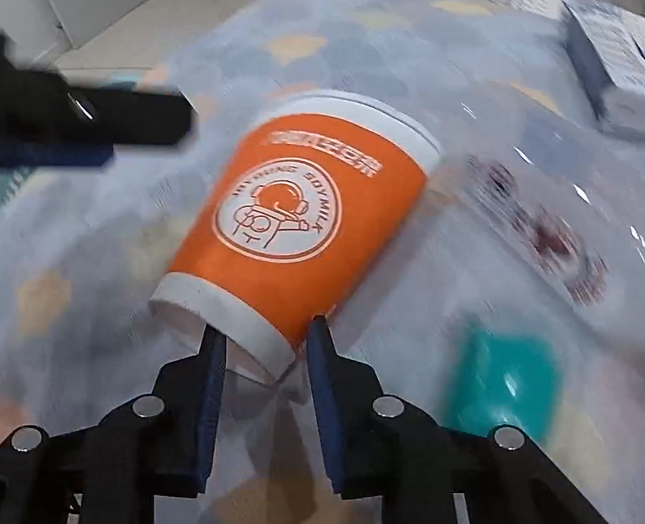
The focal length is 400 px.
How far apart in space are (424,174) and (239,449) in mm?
133

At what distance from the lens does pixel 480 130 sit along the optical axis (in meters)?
0.218

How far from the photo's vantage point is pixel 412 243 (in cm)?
18.2

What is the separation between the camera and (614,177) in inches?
7.32

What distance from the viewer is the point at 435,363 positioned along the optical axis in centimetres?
15.1

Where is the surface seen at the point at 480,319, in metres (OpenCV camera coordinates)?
(0.066, 0.024, 0.158)

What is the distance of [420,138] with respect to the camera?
16.4 centimetres

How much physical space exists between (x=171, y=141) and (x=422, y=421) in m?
0.099

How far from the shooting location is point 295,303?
0.439 feet

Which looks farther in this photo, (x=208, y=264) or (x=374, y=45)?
(x=374, y=45)

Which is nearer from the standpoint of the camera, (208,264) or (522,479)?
(522,479)

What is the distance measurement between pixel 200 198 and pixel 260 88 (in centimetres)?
10.6

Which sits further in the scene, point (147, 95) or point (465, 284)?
point (465, 284)

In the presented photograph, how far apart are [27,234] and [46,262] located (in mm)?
41

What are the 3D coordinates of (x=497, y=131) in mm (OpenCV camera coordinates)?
(106, -75, 215)

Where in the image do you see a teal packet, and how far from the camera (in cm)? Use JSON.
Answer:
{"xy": [505, 385], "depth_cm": 11.7}

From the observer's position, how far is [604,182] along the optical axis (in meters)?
0.185

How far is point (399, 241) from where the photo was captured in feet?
0.604
